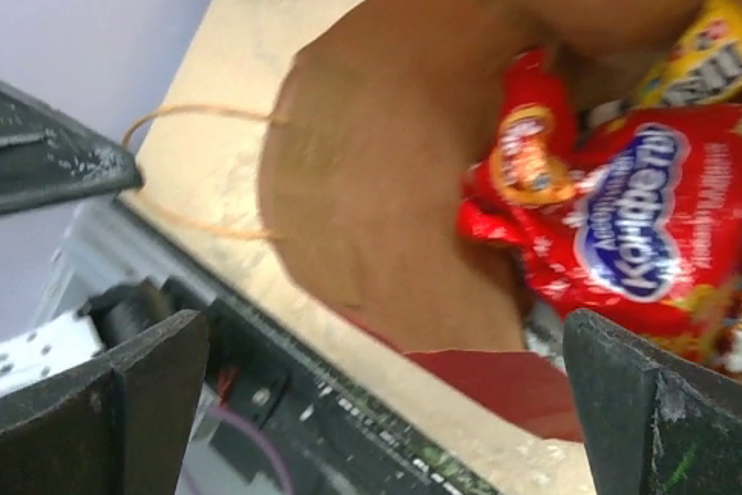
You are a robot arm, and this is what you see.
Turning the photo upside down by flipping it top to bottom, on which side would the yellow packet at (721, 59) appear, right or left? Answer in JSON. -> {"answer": "right"}
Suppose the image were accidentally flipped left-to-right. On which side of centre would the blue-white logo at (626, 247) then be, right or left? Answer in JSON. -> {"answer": "left"}
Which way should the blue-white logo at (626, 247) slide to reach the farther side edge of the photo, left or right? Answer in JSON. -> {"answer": "left"}
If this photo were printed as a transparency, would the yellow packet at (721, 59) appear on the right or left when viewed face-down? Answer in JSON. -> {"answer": "left"}
